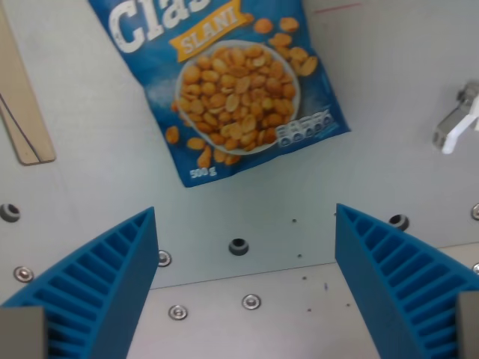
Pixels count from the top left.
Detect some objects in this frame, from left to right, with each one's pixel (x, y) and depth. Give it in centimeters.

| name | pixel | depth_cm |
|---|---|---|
| wooden stick | [31, 140] | 36.6 |
| blue peanut bag | [231, 87] | 31.9 |
| metal clamp | [447, 134] | 34.8 |

